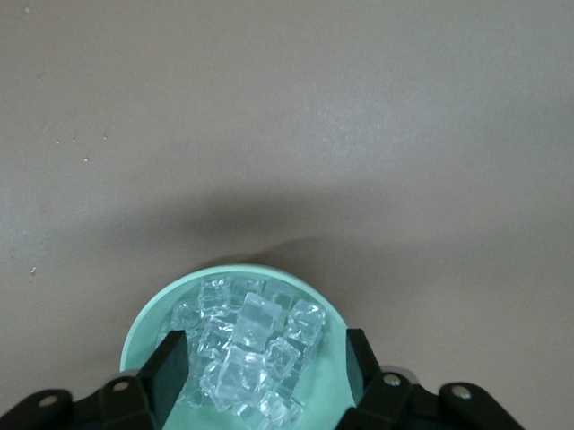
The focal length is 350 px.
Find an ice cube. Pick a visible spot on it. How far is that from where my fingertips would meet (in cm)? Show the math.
Where the fingertips would meet: pixel (266, 342), depth ≈ 16.4 cm
Ice cube: pixel (213, 340), depth ≈ 21.8 cm
Ahead = object depth - fingertip depth = 21.8 - 16.4 = 5.4 cm
Right of the fingertips ≈ -3.7 cm
Down from the fingertips ≈ 1.9 cm
Total distance = √(ahead² + right² + down²) = √(5.4² + (-3.7)² + 1.9²) = 6.8 cm
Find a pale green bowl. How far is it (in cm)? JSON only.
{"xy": [324, 391], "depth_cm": 21.3}
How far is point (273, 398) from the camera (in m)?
0.22
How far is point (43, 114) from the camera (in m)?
0.23
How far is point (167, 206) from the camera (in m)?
0.23
